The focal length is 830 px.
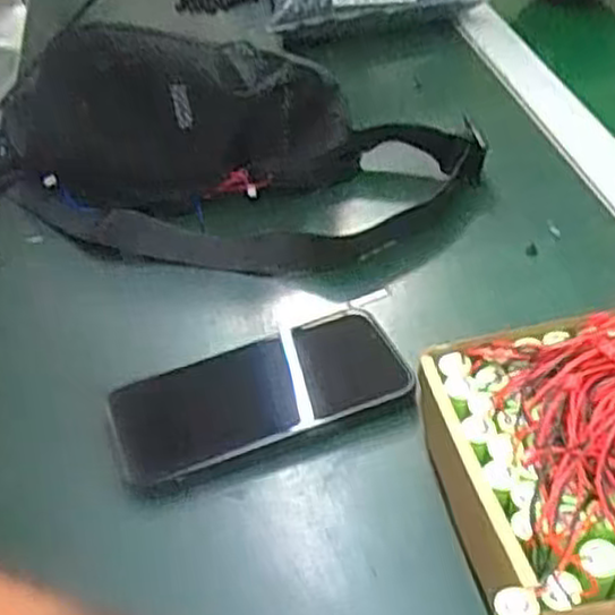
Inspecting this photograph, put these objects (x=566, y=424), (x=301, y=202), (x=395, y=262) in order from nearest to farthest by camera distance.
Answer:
1. (x=566, y=424)
2. (x=395, y=262)
3. (x=301, y=202)

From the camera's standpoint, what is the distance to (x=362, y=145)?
1.876 ft

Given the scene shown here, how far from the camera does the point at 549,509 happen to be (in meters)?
0.278

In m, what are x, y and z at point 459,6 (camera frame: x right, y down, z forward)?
(0.132, -0.258, 0.744)

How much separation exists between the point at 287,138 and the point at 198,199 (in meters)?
0.070

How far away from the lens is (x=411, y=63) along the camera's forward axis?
2.363 feet

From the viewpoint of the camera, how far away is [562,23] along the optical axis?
32.42 inches

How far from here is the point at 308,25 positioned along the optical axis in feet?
2.390

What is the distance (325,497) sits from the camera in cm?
37.1

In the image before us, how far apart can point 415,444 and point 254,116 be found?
0.254m

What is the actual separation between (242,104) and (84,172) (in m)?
0.156

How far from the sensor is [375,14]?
2.430 feet

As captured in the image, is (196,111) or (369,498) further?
(196,111)

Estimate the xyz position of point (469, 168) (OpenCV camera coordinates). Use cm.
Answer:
(10.6, -9.0, 55.0)

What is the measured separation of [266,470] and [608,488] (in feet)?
0.530

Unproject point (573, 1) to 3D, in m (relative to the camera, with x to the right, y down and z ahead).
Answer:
(0.251, -0.285, 0.805)

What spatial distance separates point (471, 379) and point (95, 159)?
0.372 m

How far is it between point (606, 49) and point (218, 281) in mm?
525

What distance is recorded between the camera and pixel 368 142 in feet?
1.876

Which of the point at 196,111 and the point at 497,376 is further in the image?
the point at 196,111

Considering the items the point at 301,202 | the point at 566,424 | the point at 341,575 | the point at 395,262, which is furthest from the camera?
the point at 301,202

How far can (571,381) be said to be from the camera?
318 millimetres

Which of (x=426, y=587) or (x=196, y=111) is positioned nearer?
(x=426, y=587)
